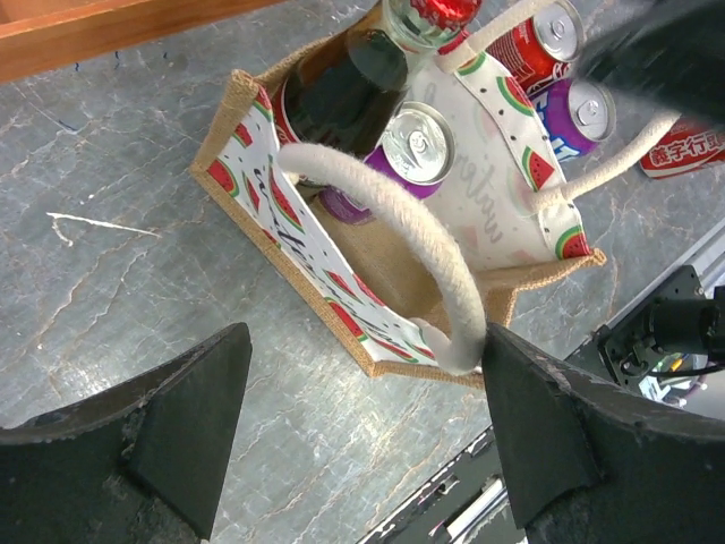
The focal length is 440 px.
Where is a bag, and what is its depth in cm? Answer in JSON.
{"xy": [411, 274], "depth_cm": 39.7}
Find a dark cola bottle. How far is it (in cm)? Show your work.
Position in the image: (338, 99)
Edge pixels: (334, 36), (406, 91)
Span in pixels = √((406 - 334)² + (91 - 36)²) = 91 px
Real span ≈ 3.7 cm
Depth = focal length · real span / span in pixels = 440 · 3.7 / 91 = 17.9 cm
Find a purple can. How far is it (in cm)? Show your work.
Position in the image: (574, 110)
Edge pixels: (563, 80), (593, 148)
Span in pixels = √((593 - 563)² + (148 - 80)²) = 74 px
Real span ≈ 5.9 cm
Depth = focal length · real span / span in pixels = 440 · 5.9 / 74 = 35.1 cm
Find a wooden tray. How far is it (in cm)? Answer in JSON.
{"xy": [47, 34], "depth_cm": 26.0}
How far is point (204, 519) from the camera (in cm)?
10.6
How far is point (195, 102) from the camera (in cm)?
33.1
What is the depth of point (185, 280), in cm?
32.0
